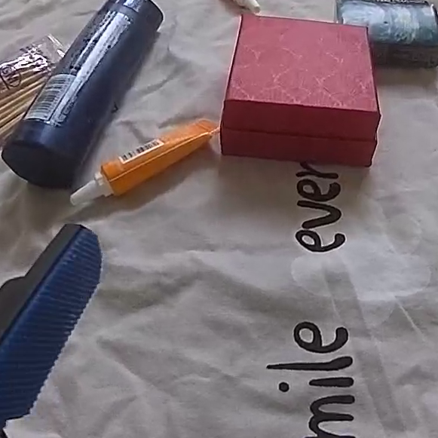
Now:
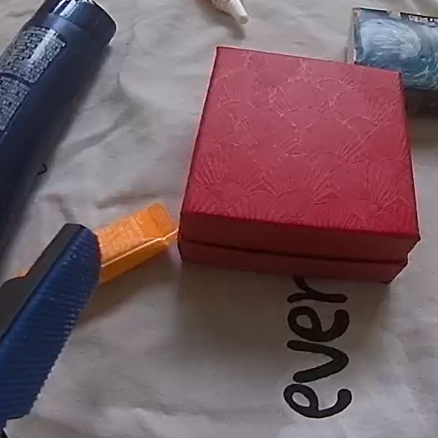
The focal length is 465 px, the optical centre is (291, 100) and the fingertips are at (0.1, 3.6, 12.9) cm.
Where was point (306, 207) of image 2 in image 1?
[306, 98]
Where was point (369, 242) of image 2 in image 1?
[349, 120]
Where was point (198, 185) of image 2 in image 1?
[234, 88]
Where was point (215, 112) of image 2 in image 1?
[243, 50]
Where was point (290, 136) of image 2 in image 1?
[292, 60]
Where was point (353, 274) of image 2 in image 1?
[342, 156]
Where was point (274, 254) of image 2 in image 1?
[285, 134]
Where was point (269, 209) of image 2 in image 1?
[281, 99]
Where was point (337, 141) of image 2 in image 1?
[324, 63]
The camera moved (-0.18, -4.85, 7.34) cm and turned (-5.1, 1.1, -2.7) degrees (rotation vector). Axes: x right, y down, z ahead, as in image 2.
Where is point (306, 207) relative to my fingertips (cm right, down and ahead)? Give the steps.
Match in image 1: (306, 98)
Lens distortion: small
Without the rotation = (306, 98) rotated by (5.1, -1.1, 2.7) degrees = (298, 57)
Parallax in y = 57 − 207 = -150 px
Pixels from centre = 57 − 100 = -43 px
Depth = (focal length × move down − pixels from centre × move ahead) ÷ parallax = (465 × (-4.85) − (-43) × 7.34) ÷ (-150) = (-2255.25 − (-315.62)) ÷ (-150) = -1939.63 ÷ (-150) = 12.9 cm
Right of the camera = (x − centre x) × depth ÷ focal length = (306 − 291) × 12.9 ÷ 465 = 0.4 cm
Down from the camera = (y − centre y) × depth ÷ focal length = (207 − 100) × 12.9 ÷ 465 = 3.0 cm
From the fingertips = (right, down, depth) − fingertips = (0.4, 3.0, 12.9) − (0.1, 3.6, 12.9) = (0.3, -0.6, 0.0) cm
Is that point where the fingertips would close? yes
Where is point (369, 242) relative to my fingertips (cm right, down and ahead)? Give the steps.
Match in image 1: (349, 120)
Lens distortion: small
Without the rotation = (349, 120) rotated by (5.1, -1.1, 2.7) degrees = (340, 81)
Parallax in y = 81 − 242 = -161 px
Pixels from centre = 81 − 100 = -19 px
Depth = (focal length × move down − pixels from centre × move ahead) ÷ parallax = (465 × (-4.85) − (-19) × 7.34) ÷ (-161) = (-2255.25 − (-139.46)) ÷ (-161) = -2115.79 ÷ (-161) = 13.1 cm
Right of the camera ≈ 2.3 cm
Down from the camera ≈ 4.2 cm
From the fingertips = (right, down, depth) − fingertips = (2.3, 4.2, 13.1) − (0.1, 3.6, 12.9) = (2.2, 0.6, 0.2) cm
Is that point where the fingertips would close? maybe
